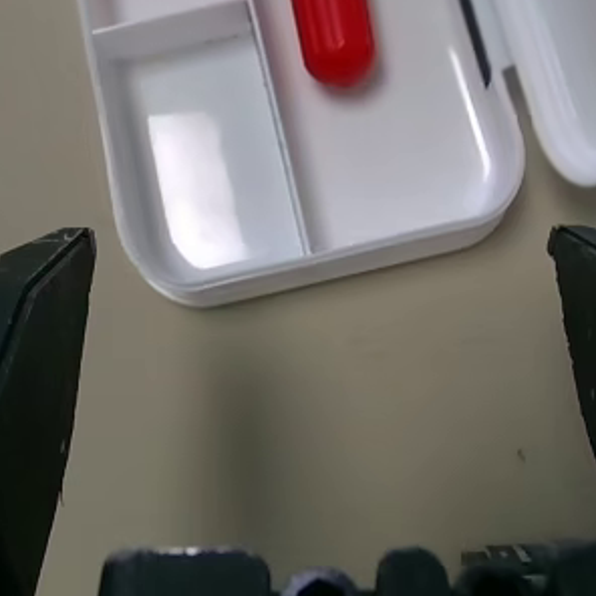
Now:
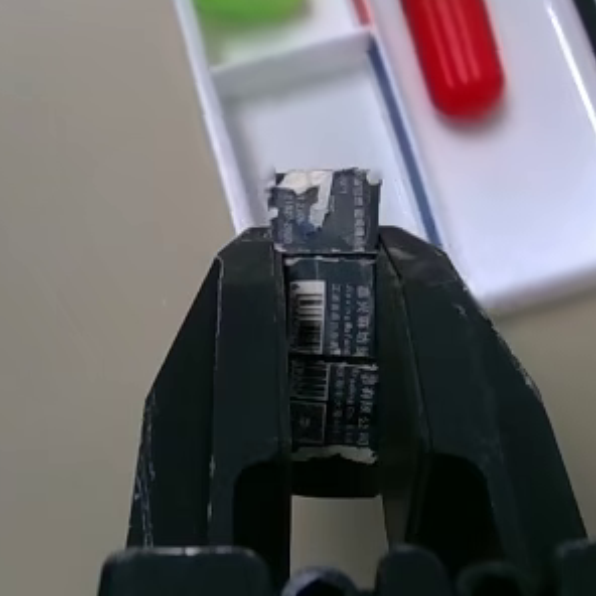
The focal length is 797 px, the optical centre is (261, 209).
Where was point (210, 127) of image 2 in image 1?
[99, 89]
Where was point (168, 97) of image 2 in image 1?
[64, 60]
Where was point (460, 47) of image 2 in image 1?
[331, 15]
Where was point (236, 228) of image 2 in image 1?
[115, 184]
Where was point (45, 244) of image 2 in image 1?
out of view
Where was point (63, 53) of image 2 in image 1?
out of view
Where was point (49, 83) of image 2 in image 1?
out of view
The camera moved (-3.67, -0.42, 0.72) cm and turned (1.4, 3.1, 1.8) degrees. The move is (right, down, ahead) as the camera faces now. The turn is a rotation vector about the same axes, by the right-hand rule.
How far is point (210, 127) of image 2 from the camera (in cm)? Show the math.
Match in image 1: (99, 89)
Lens distortion: small
Corrected for the turn = (99, 89) rotated by (-1.4, -3.1, -1.8) degrees = (51, 113)
Shift in x = 51 − 210 = -159 px
Pixels from centre = 51 − 261 = -210 px
Depth = (focal length × move right − pixels from centre × move ahead) ÷ shift = (797 × (-3.67) − (-210) × 0.72) ÷ (-159) = (-2924.99 − (-151.2)) ÷ (-159) = -2773.79 ÷ (-159) = 17.4 cm
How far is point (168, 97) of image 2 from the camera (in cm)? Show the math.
Match in image 1: (64, 60)
Lens distortion: small
Corrected for the turn = (64, 60) rotated by (-1.4, -3.1, -1.8) degrees = (14, 85)
Shift in x = 14 − 168 = -154 px
Pixels from centre = 14 − 261 = -247 px
Depth = (focal length × move right − pixels from centre × move ahead) ÷ shift = (797 × (-3.67) − (-247) × 0.72) ÷ (-154) = (-2924.99 − (-177.84)) ÷ (-154) = -2747.15 ÷ (-154) = 17.8 cm
